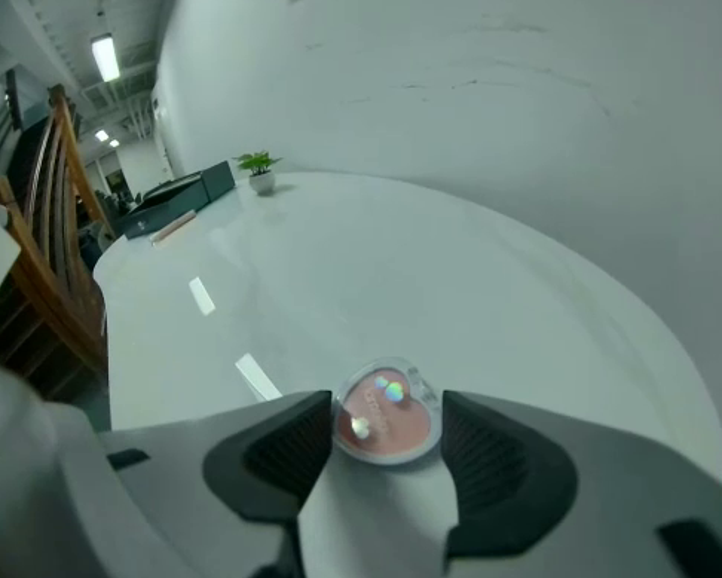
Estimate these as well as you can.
Who's farther from the camera here, the blush compact at (386, 424) or pixel (528, 284)?
Answer:
pixel (528, 284)
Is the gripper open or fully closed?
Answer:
The gripper is partly open, with a gap between its two fingers.
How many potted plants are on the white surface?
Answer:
One
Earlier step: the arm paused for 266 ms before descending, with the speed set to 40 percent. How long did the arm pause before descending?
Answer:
The arm paused for 266 ms before descending.
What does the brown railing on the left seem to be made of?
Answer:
Wood
